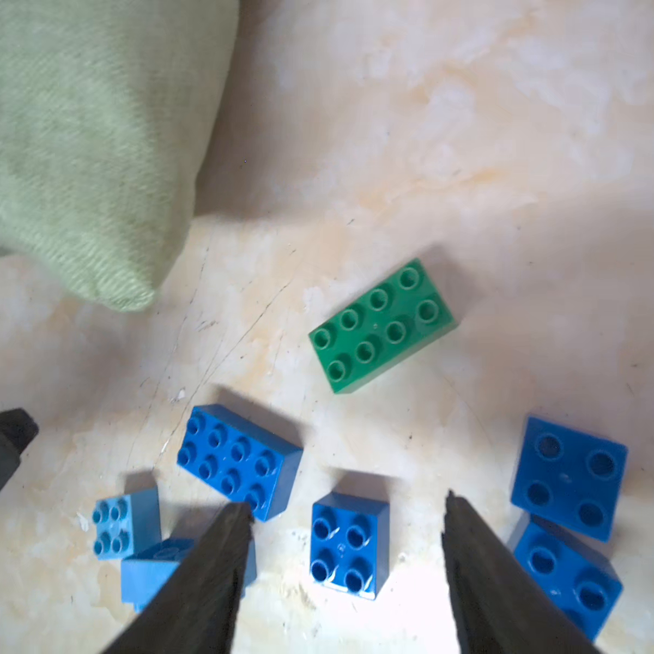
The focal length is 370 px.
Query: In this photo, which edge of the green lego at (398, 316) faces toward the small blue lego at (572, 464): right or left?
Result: right
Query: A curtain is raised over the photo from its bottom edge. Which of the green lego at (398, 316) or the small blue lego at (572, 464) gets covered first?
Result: the small blue lego
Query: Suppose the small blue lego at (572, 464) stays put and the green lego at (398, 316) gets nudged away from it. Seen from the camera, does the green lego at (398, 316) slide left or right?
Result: left
